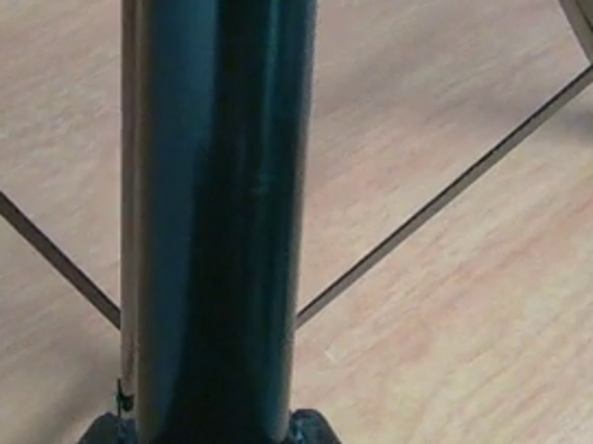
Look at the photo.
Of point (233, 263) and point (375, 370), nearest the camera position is point (233, 263).
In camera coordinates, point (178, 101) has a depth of 60 millimetres.
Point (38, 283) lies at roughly 286 millimetres from the camera.
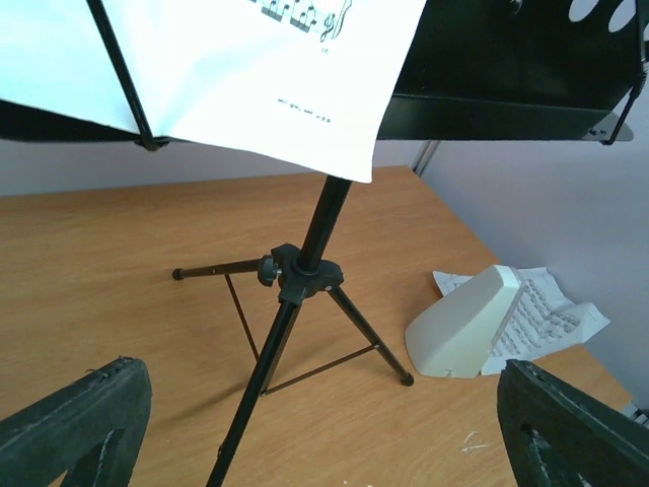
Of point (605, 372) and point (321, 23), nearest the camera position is point (321, 23).
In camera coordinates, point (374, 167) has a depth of 1016 millimetres.
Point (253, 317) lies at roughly 599 millimetres from the camera.
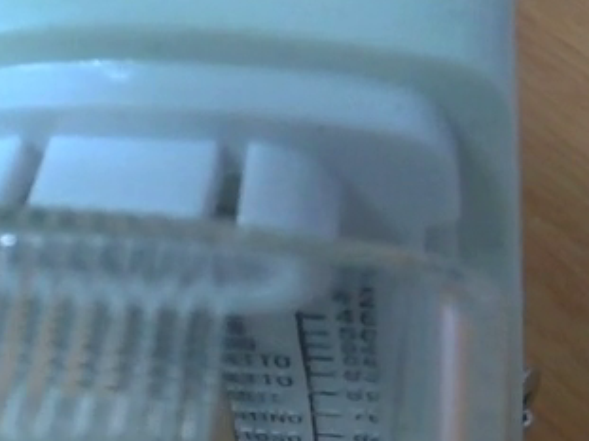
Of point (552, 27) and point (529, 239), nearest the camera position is point (529, 239).
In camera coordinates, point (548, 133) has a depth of 266 millimetres.
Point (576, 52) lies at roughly 283 millimetres from the camera.
